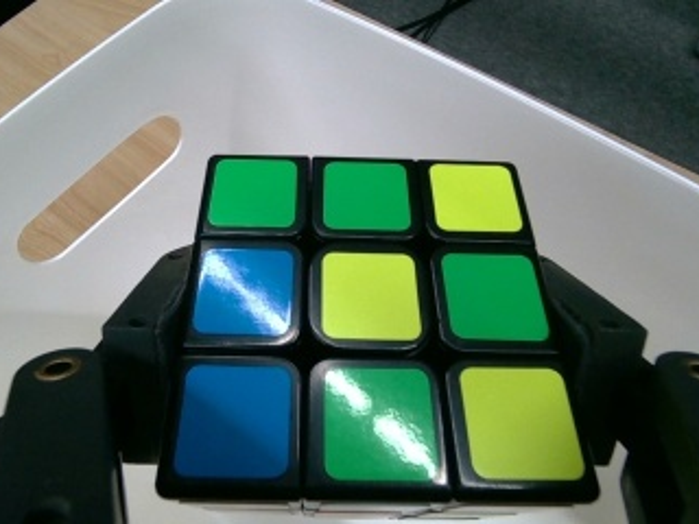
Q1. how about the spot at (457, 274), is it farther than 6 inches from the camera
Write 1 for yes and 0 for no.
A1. 0

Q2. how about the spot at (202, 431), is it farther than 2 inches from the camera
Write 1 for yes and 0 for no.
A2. 1

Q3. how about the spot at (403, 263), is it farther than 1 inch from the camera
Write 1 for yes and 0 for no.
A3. 1

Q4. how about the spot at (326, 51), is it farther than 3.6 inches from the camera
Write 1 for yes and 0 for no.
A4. 1

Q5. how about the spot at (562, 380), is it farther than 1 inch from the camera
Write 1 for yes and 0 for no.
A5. 1

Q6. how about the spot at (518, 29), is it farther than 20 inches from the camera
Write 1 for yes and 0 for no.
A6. 1

